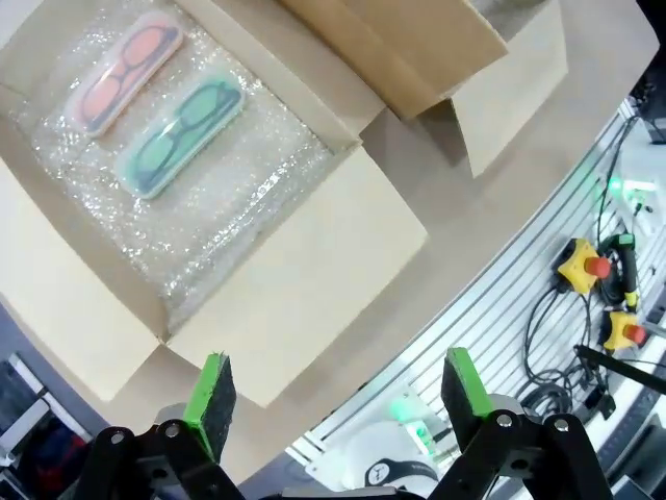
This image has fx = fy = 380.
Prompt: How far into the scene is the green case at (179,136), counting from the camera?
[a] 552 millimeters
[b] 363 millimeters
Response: b

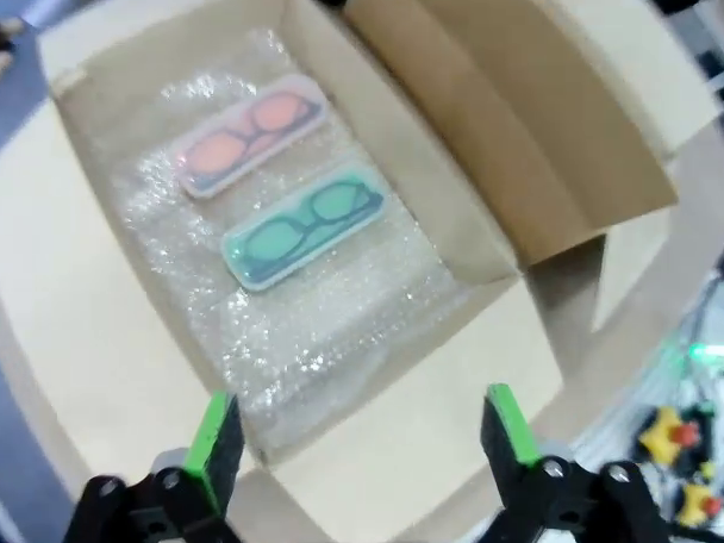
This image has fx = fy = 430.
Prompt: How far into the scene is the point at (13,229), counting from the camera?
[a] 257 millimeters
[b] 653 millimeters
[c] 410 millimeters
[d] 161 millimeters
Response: a

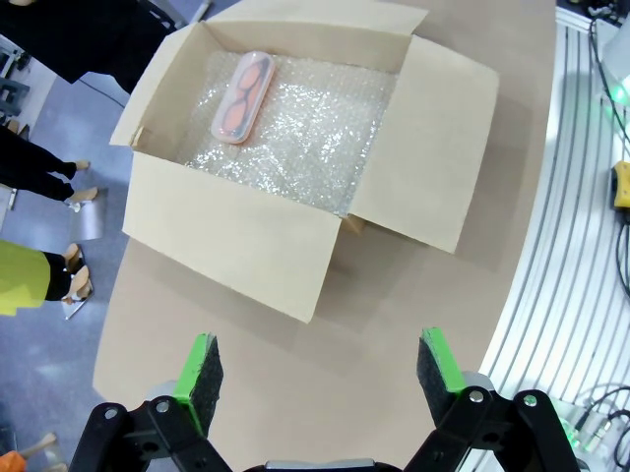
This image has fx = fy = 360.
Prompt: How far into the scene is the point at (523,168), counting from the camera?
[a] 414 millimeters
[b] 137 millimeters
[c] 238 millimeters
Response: a

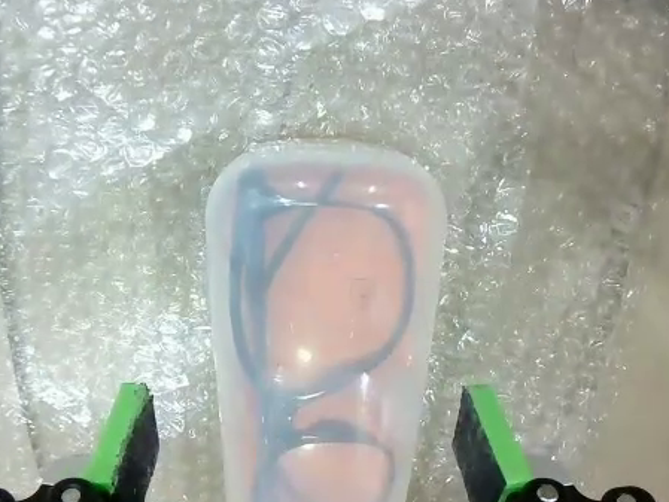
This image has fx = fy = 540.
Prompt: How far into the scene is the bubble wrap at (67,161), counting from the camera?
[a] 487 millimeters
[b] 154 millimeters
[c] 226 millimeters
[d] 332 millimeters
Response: b

